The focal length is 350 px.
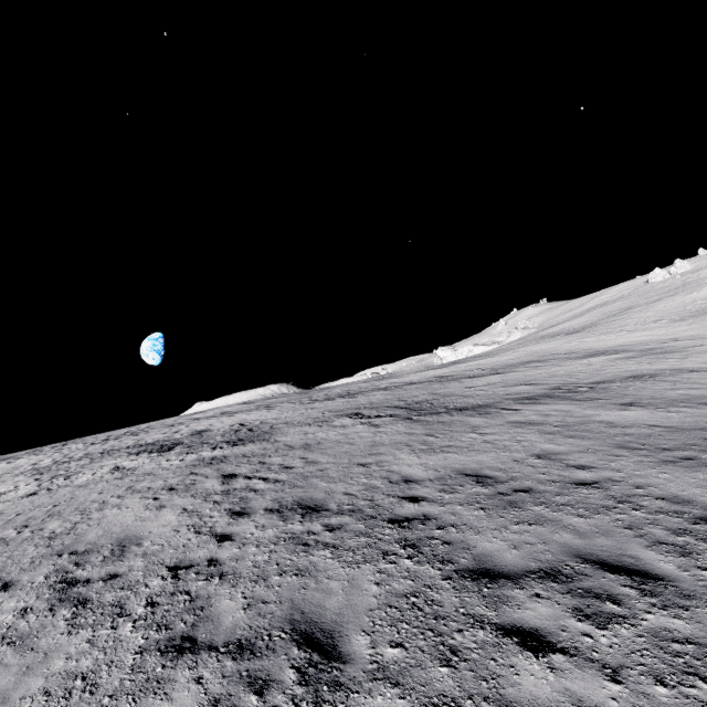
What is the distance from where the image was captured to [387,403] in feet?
79.4

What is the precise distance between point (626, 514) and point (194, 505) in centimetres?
987

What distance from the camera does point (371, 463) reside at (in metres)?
11.1

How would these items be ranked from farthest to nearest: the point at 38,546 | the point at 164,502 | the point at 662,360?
the point at 662,360 → the point at 164,502 → the point at 38,546

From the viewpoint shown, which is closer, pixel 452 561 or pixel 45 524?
pixel 452 561

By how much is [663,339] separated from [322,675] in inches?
1505

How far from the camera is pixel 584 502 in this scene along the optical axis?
675 cm

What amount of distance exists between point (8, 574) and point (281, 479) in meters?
6.08

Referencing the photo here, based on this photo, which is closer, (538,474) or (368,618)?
(368,618)

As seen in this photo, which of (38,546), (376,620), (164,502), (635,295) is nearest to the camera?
(376,620)

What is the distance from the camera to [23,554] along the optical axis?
27.5 feet

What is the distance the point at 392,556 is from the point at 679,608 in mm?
3571

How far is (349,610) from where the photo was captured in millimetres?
4684

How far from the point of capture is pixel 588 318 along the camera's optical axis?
59.8 meters

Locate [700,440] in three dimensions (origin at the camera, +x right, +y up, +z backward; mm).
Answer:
(9045, -2258, -9203)

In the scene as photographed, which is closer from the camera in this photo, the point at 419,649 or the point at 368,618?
the point at 419,649

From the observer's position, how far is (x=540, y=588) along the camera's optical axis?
4.61 metres

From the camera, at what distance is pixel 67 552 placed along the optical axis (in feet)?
26.0

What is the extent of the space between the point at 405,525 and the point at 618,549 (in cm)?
332

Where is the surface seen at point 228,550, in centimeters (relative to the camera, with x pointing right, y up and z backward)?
(-241, -379, -680)

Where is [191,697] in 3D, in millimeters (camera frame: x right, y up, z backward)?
(-1707, -3629, -3729)

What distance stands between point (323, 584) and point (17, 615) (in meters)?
5.12

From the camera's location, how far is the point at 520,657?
365 cm
